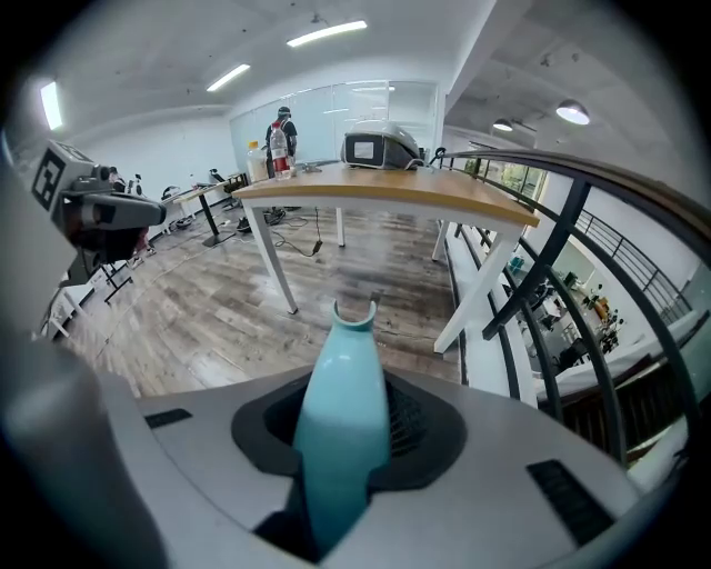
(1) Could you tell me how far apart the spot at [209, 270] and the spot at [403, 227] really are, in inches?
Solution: About 91 in.
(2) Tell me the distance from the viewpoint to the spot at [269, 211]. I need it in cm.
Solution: Depth: 241 cm.
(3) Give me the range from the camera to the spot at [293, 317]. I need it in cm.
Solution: I'd say 104 cm.
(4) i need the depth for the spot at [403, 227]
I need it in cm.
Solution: Approximately 205 cm.
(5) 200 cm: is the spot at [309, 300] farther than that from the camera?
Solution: No.
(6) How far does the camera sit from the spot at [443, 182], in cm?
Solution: The depth is 48 cm.
